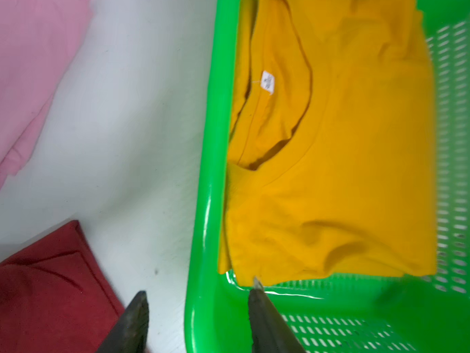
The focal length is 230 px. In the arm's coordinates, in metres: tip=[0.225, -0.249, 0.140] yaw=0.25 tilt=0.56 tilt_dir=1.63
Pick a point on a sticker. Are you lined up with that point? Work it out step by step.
Sticker: pixel (268, 78)
Spot straight below the gripper: (195, 272)
Gap right in the image ≈ 0.065 m
Gap up in the image ≈ 0.131 m
Image right, in the arm's axes = (cos(yaw), sin(yaw)) = (cos(0.25), sin(0.25)) = (0.969, 0.247)
Image up, in the arm's axes = (-sin(yaw), cos(yaw)) = (-0.247, 0.969)
Move = gap right × image right + gap up × image up = 0.065 × (0.969, 0.247) + 0.131 × (-0.247, 0.969) = (0.031, 0.143) m
New position = tip + move = (0.225, -0.249) + (0.031, 0.143) = (0.256, -0.106) m
Distance to move = √(0.031² + 0.143²) = 0.146 m
Lined up (within 0.02 m)? 0.146 ≥ 0.02, so no
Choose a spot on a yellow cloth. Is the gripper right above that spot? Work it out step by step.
Yellow cloth: pixel (329, 206)
Spot straight below the gripper: (195, 272)
Gap right in the image ≈ 0.136 m
Gap up in the image ≈ 0.028 m
Image right, in the arm's axes = (cos(yaw), sin(yaw)) = (cos(0.25), sin(0.25)) = (0.969, 0.247)
Image up, in the arm's axes = (-sin(yaw), cos(yaw)) = (-0.247, 0.969)
Move = gap right × image right + gap up × image up = 0.136 × (0.969, 0.247) + 0.028 × (-0.247, 0.969) = (0.125, 0.061) m
New position = tip + move = (0.225, -0.249) + (0.125, 0.061) = (0.350, -0.188) m
Distance to move = √(0.125² + 0.061²) = 0.139 m
Lined up (within 0.02 m)? 0.139 ≥ 0.02, so no
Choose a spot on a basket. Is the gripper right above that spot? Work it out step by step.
Basket: pixel (448, 324)
Spot straight below the gripper: (195, 272)
Gap right in the image ≈ 0.224 m
Gap up in the image ≈ -0.066 m
Image right, in the arm's axes = (cos(yaw), sin(yaw)) = (cos(0.25), sin(0.25)) = (0.969, 0.247)
Image up, in the arm's axes = (-sin(yaw), cos(yaw)) = (-0.247, 0.969)
Move = gap right × image right + gap up × image up = 0.224 × (0.969, 0.247) + (-0.066) × (-0.247, 0.969) = (0.233, -0.009) m
New position = tip + move = (0.225, -0.249) + (0.233, -0.009) = (0.458, -0.258) m
Distance to move = √(0.233² + (-0.009)²) = 0.233 m
Lined up (within 0.02 m)? 0.233 ≥ 0.02, so no
